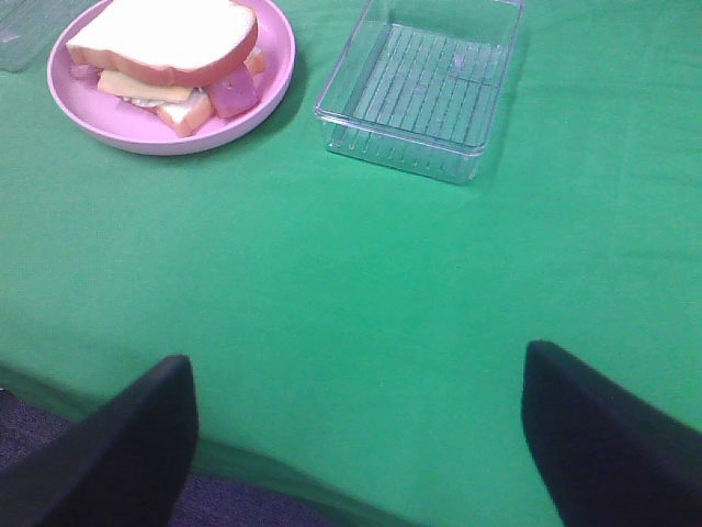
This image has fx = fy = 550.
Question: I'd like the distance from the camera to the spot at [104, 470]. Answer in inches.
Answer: Roughly 3.1 inches from the viewpoint.

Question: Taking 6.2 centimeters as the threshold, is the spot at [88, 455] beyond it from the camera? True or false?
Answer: True.

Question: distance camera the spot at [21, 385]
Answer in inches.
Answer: About 15.1 inches from the camera.

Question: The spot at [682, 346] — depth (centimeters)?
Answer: 36.9 centimeters from the camera.

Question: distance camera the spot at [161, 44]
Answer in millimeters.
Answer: 439 millimeters or so.

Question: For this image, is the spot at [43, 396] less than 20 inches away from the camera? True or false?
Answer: True.

